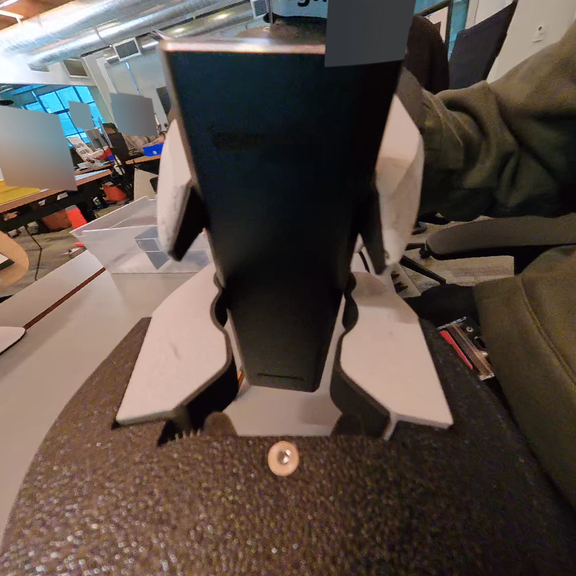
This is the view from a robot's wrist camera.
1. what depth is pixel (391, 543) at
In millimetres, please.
The depth is 40mm.
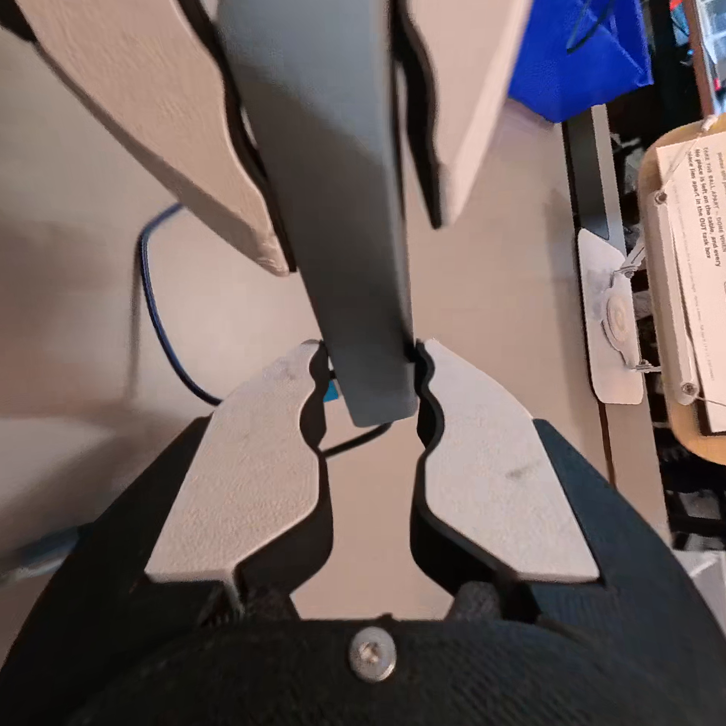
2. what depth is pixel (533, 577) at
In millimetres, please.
The depth is 61mm.
